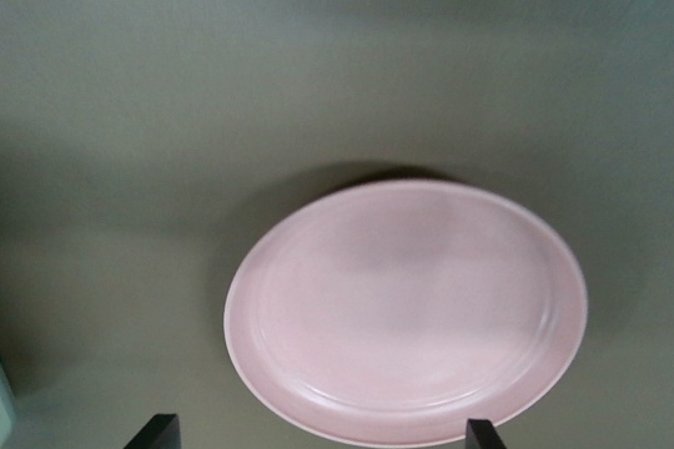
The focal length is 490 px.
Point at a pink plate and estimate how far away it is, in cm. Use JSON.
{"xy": [406, 311], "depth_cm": 28.6}
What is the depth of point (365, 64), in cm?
21.1
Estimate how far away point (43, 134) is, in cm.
22.8
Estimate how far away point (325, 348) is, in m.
0.30
